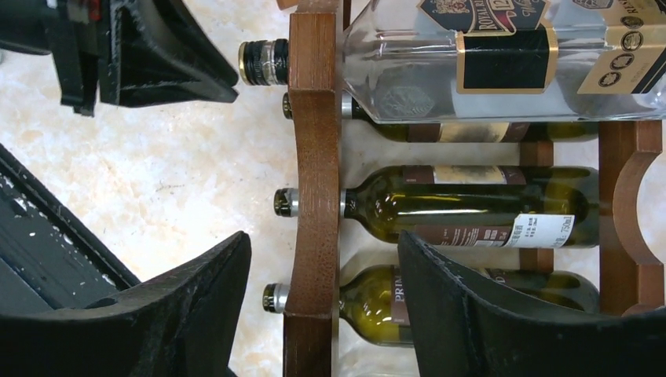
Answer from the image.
Query: Does the part of the wine rack seen at [630, 139] lie within pixel columns 0 to width / 2?
Result: no
Query: To move the bottle seen at [466, 206] to the centre of the picture, should it be slid right or left?
Result: left
Query: After turning this image 90 degrees to the left, is the bottle seen at [466, 206] in the top or bottom half?
Result: top
